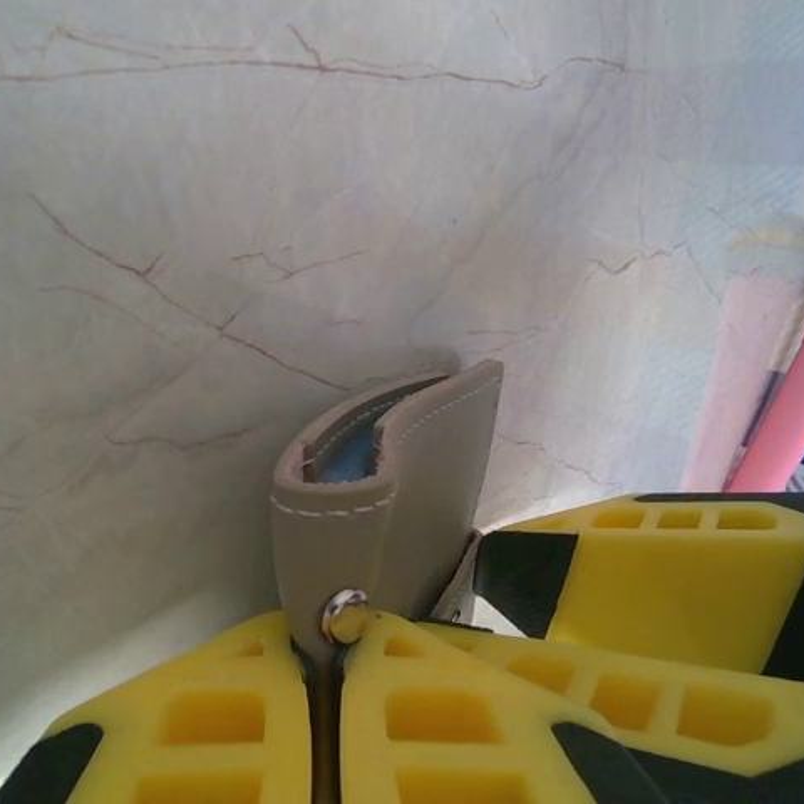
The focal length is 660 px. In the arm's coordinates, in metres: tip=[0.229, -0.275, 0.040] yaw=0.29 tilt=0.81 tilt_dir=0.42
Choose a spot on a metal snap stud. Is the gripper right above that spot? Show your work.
Metal snap stud: pixel (344, 613)
Spot straight below the gripper: (221, 583)
Gap right in the image ≈ -0.007 m (measured parallel to the ground, though from here the point appears right of the landing spot)
Gap up in the image ≈ 0.016 m (measured parallel to the ground, though from here the point appears below the landing spot)
Image right, in the arm's axes = (cos(yaw), sin(yaw)) = (cos(0.29), sin(0.29)) = (0.958, 0.286)
Image up, in the arm's axes = (-sin(yaw), cos(yaw)) = (-0.286, 0.958)
Move = gap right × image right + gap up × image up = -0.007 × (0.958, 0.286) + 0.016 × (-0.286, 0.958) = (-0.011, 0.013) m
Goal = tip + move = (0.229, -0.275) + (-0.011, 0.013) = (0.218, -0.262) m
Distance to move = √((-0.011)² + 0.013²) = 0.017 m
Lined up (within 0.02 m)? 0.017 < 0.02, so yes
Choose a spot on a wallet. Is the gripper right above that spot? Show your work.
Wallet: pixel (384, 494)
Spot straight below the gripper: (221, 583)
Gap right in the image ≈ -0.001 m
Gap up in the image ≈ 0.028 m
Image right, in the arm's axes = (cos(yaw), sin(yaw)) = (cos(0.29), sin(0.29)) = (0.958, 0.286)
Image up, in the arm's axes = (-sin(yaw), cos(yaw)) = (-0.286, 0.958)
Move = gap right × image right + gap up × image up = -0.001 × (0.958, 0.286) + 0.028 × (-0.286, 0.958) = (-0.009, 0.027) m
Goal = tip + move = (0.229, -0.275) + (-0.009, 0.027) = (0.220, -0.248) m
Distance to move = √((-0.009)² + 0.027²) = 0.028 m
Lined up (within 0.02 m)? 0.028 ≥ 0.02, so no
